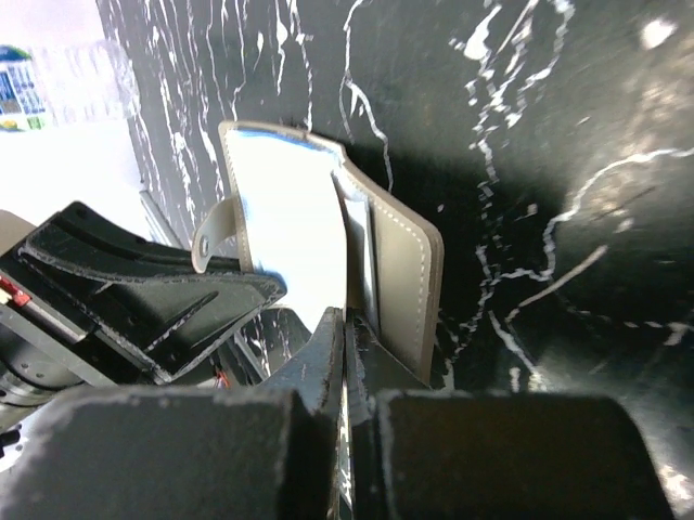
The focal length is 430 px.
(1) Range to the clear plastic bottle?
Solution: 0.40 metres
